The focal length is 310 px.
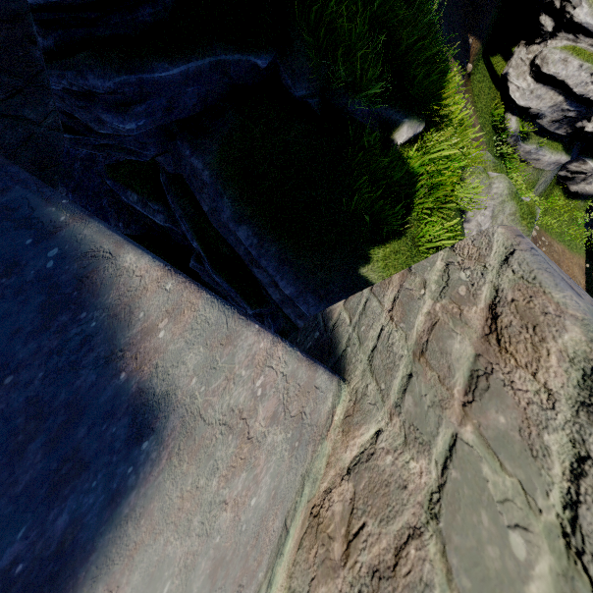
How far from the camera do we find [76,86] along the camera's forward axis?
408 cm

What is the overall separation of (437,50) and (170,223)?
7279 millimetres

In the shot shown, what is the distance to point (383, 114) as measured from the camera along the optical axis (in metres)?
5.33

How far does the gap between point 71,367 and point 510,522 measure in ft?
3.13

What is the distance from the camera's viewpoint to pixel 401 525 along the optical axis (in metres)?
0.65

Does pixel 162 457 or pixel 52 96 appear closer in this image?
pixel 162 457

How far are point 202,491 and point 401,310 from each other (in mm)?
840

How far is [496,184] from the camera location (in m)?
8.87

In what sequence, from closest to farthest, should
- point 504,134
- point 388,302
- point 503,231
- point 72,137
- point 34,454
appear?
point 34,454, point 503,231, point 388,302, point 72,137, point 504,134

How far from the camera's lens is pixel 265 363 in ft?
3.26

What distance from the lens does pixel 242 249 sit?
18.0 ft

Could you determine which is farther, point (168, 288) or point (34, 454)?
point (168, 288)

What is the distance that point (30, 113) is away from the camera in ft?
4.34

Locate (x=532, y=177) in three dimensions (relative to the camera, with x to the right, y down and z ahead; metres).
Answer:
(12.47, -6.29, 16.71)

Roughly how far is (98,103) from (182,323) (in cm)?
489

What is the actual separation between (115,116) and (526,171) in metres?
19.2

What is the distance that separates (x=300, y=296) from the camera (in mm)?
5426

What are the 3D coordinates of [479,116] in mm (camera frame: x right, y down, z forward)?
(7727, -7595, 13358)

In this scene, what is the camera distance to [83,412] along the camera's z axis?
755mm

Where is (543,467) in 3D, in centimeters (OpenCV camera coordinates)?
(40, 28, 51)

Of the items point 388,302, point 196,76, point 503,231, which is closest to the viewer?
point 503,231

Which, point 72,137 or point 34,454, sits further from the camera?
point 72,137

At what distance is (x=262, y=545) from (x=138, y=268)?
837 millimetres
